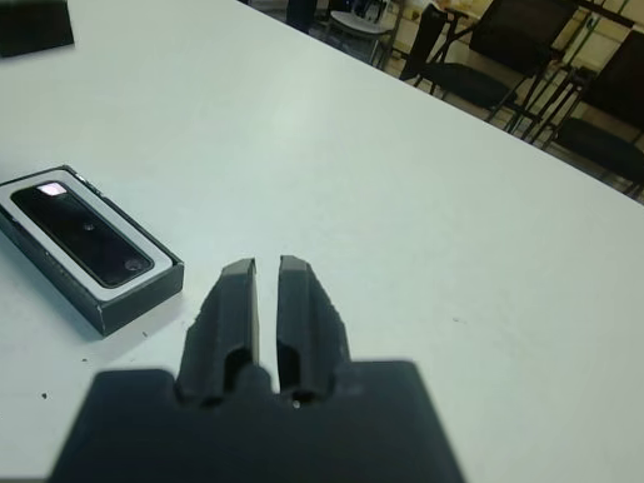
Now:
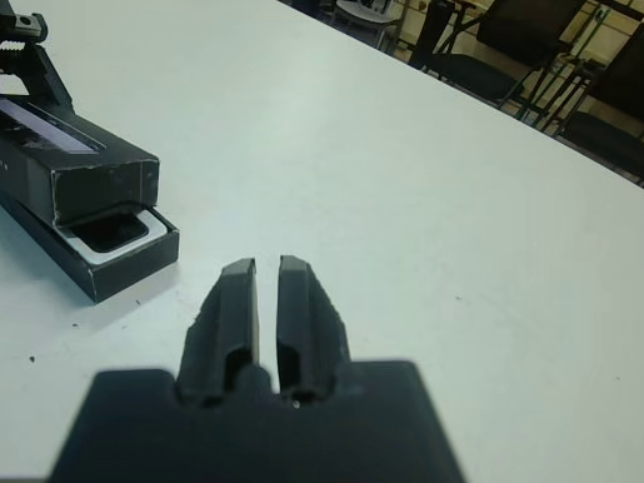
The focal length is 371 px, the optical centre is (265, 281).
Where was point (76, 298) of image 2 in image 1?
[86, 333]
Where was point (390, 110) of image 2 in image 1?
[385, 129]
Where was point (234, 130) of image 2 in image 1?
[234, 155]
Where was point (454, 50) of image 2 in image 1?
[447, 59]
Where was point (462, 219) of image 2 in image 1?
[457, 239]
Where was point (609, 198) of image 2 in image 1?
[602, 212]
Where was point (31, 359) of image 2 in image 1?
[44, 396]
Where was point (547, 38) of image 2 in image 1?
[539, 45]
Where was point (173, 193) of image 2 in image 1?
[177, 223]
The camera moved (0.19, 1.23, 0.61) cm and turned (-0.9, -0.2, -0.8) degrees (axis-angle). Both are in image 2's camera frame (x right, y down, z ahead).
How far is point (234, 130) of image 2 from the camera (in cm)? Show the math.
In image 1: (234, 155)
Lens distortion: small
Corrected for the turn = (234, 155) rotated by (0.9, 0.2, 0.8) degrees = (237, 148)
Shift in y = 148 − 130 = 18 px
Pixels from centre = 148 − 281 = -133 px
Depth = (focal length × move down − pixels from centre × move ahead) / shift = (371 × 1.23 − (-133) × 0.61) / 18 = (456.33 − (-81.13)) / 18 = 537.46 / 18 = 29.9 cm
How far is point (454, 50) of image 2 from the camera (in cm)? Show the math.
In image 1: (447, 59)
Lens distortion: small
Corrected for the turn = (447, 59) rotated by (0.9, 0.2, 0.8) degrees = (454, 53)
Shift in y = 53 − 50 = 3 px, too small to triangulate
Estimated depth ≈ 220.6 cm
